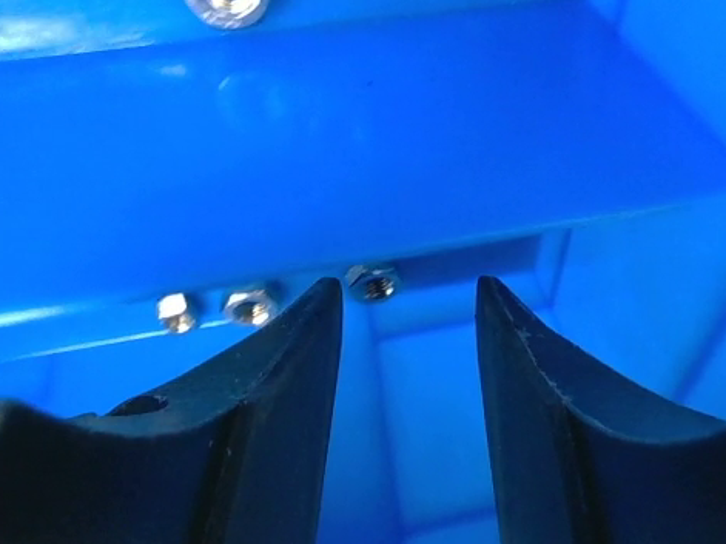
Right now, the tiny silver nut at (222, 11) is 8 centimetres from the gripper tips.
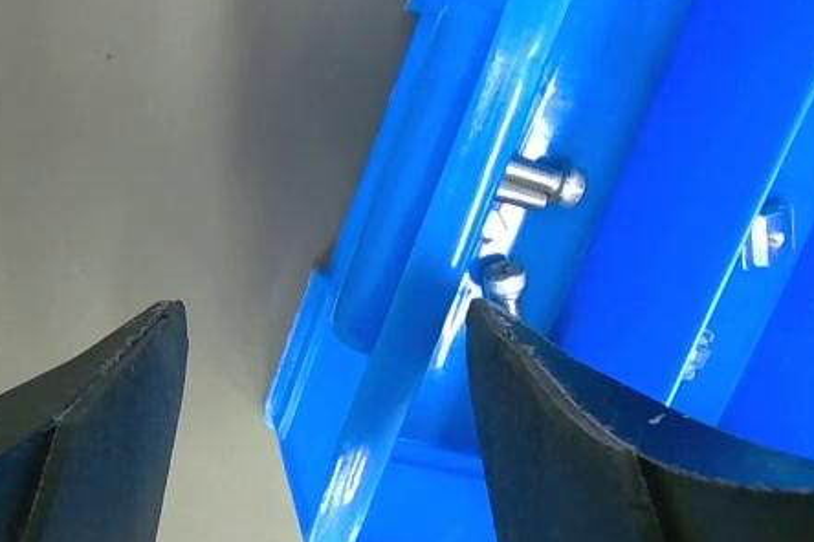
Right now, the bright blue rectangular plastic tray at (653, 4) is 15 centimetres from the gripper tips.
